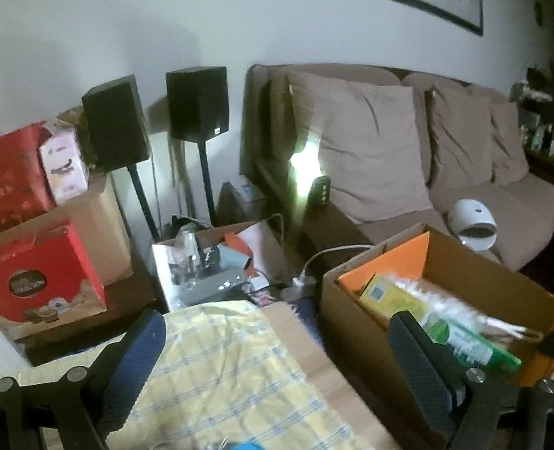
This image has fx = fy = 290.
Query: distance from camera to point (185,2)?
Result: It's 0.759 meters away.
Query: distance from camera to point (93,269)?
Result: It's 0.636 meters away.
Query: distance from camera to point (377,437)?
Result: It's 0.241 meters away.
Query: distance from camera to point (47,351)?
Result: It's 0.509 meters away.
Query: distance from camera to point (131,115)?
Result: It's 0.621 meters away.
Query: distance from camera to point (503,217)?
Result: It's 0.973 meters away.
